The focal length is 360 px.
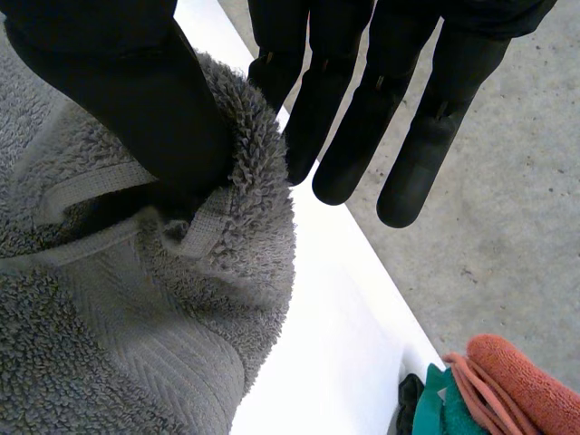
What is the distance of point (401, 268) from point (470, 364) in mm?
265

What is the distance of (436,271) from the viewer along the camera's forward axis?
1.860ft

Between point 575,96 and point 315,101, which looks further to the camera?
point 575,96

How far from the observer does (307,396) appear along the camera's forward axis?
0.250 m

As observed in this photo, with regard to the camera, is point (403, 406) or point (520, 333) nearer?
point (403, 406)

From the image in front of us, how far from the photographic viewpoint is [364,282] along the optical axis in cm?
47.3

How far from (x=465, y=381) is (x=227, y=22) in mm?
649

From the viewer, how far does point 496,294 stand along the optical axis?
21.14 inches

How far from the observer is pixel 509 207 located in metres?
0.515

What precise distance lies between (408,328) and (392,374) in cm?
15.2

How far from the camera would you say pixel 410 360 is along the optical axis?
45.6 cm

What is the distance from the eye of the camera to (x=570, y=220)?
1.600 ft

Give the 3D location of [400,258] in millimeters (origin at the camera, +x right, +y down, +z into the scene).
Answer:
(186, 73, 587)

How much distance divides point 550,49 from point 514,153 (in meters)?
0.140

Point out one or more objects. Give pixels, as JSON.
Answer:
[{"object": "towel", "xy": [119, 327]}]

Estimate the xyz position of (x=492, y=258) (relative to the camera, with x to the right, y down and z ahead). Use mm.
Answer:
(309, 66, 532)

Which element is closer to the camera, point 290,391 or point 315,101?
point 315,101

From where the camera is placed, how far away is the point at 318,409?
0.828 feet
